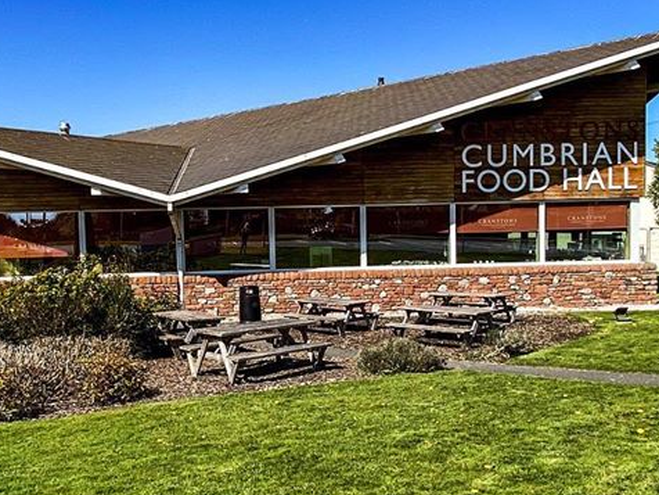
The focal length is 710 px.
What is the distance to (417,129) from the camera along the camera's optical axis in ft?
51.9

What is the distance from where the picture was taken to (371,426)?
6723 mm

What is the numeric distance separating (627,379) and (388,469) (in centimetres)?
429

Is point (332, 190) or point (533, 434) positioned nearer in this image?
point (533, 434)

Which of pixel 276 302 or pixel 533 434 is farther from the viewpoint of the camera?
pixel 276 302

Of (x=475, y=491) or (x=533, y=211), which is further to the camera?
(x=533, y=211)

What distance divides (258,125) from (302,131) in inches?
152

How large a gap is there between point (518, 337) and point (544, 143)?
7.27 m

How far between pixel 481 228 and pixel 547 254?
5.46ft

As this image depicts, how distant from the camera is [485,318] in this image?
485 inches

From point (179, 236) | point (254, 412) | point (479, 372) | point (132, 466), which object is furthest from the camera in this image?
point (179, 236)

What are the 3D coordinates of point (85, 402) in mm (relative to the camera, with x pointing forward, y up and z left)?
(8472, -1890, 2989)

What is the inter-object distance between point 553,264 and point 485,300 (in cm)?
345

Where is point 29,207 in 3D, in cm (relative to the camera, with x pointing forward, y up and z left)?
(1608, 94, 699)

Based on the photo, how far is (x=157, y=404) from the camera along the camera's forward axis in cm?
824

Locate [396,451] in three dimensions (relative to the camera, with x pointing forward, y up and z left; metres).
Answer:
(5.87, -1.67, -0.54)

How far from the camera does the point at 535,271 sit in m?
16.7

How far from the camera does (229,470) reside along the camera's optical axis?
5548mm

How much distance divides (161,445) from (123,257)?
34.9 ft

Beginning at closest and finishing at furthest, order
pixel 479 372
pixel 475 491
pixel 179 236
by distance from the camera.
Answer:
1. pixel 475 491
2. pixel 479 372
3. pixel 179 236

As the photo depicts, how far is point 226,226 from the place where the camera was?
647 inches

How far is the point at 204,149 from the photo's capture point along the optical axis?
20825 mm

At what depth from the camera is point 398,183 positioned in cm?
1660
